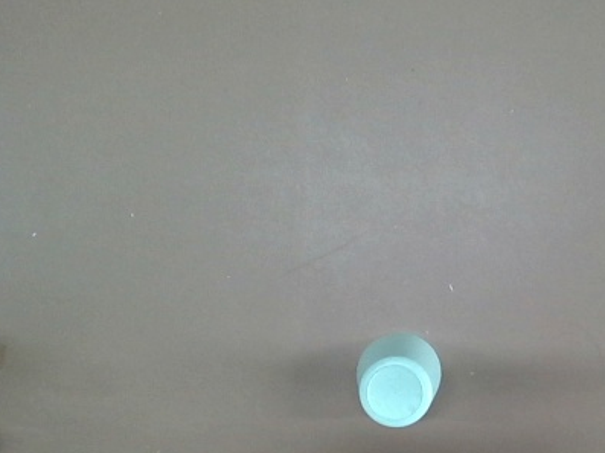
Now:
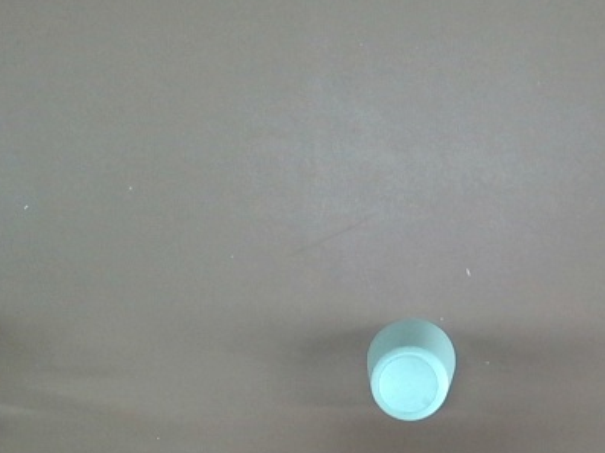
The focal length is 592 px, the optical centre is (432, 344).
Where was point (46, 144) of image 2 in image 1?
[53, 175]
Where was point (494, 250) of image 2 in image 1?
[475, 267]
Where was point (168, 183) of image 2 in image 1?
[167, 210]
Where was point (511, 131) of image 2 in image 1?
[488, 155]
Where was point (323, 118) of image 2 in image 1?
[312, 146]
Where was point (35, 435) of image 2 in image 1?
[40, 451]
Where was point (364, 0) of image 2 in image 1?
[349, 38]
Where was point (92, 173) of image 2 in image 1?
[96, 201]
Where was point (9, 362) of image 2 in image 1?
[16, 381]
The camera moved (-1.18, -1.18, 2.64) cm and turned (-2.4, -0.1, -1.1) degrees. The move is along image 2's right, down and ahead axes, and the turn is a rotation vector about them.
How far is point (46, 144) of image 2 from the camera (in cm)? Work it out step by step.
Match in image 1: (53, 175)
Lens distortion: small
Corrected for the turn = (53, 175) rotated by (2.4, 0.1, 1.1) degrees = (53, 141)
Shift in x = 53 - 46 = 7 px, too small to triangulate
Depth by eye: about 47.3 cm
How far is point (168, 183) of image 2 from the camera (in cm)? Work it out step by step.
Match in image 1: (167, 210)
Lens distortion: small
Corrected for the turn = (167, 210) rotated by (2.4, 0.1, 1.1) degrees = (168, 179)
Shift in y = 179 - 183 = -4 px, too small to triangulate
Depth by eye: about 48.0 cm
